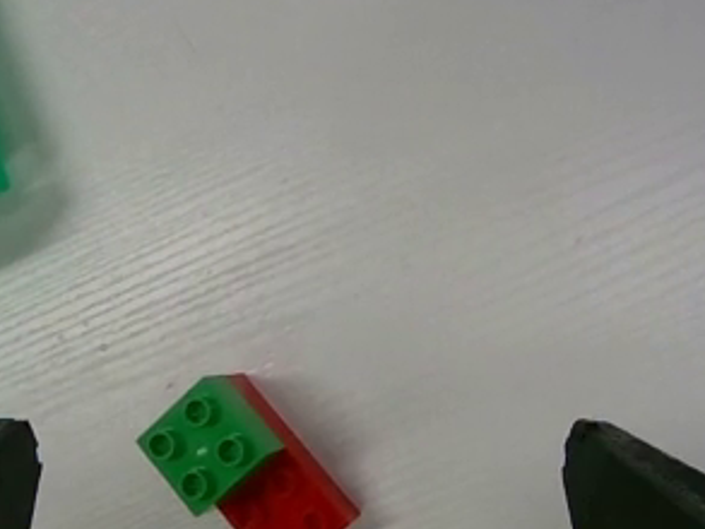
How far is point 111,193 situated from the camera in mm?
342

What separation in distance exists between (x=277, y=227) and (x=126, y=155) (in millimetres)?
64

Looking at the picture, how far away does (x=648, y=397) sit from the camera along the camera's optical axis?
0.980ft

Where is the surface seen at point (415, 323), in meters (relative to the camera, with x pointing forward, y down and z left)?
(0.316, 0.020, -0.020)

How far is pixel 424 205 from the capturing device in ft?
1.044

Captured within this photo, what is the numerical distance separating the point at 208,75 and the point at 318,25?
1.70 inches

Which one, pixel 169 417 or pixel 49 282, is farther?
pixel 49 282

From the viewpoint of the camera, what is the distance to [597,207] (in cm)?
30.7

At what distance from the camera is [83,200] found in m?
0.345

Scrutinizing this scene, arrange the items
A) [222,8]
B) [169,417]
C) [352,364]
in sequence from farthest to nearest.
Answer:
[222,8] → [352,364] → [169,417]

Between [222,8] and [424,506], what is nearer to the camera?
[424,506]

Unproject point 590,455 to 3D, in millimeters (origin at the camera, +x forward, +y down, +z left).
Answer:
(136, 27, -34)

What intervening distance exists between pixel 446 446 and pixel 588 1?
0.495ft

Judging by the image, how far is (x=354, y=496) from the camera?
1.033 feet

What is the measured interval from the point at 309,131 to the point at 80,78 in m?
0.091

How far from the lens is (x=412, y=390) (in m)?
0.314

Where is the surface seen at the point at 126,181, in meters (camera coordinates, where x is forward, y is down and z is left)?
(0.341, -0.030, 0.082)

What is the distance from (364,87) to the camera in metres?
0.326

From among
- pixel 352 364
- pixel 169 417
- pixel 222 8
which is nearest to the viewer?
pixel 169 417

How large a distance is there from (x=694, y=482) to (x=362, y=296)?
0.691 ft

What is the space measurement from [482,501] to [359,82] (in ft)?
0.476

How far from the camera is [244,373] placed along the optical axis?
1.065 ft

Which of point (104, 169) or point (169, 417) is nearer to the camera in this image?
point (169, 417)
